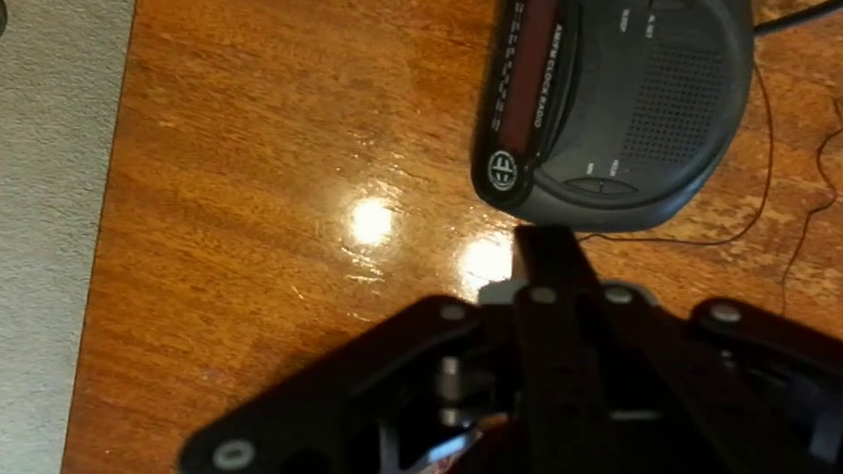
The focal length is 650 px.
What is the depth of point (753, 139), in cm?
32.1
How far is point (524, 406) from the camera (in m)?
0.089
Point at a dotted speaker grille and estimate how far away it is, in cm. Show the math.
Position in the image: (682, 86)
Edge pixels: (658, 162), (693, 47)
Apparent span = sqrt((693 - 658)**2 + (162 - 47)**2) = 120 px
Physical span ~ 5.0 cm
Depth = focal length * physical span / apparent span = 650 * 5.0 / 120 = 27.1 cm
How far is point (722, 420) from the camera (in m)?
0.086
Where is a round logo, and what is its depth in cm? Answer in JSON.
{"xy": [501, 164], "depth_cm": 30.5}
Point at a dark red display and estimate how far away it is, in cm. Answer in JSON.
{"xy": [528, 62], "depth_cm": 28.6}
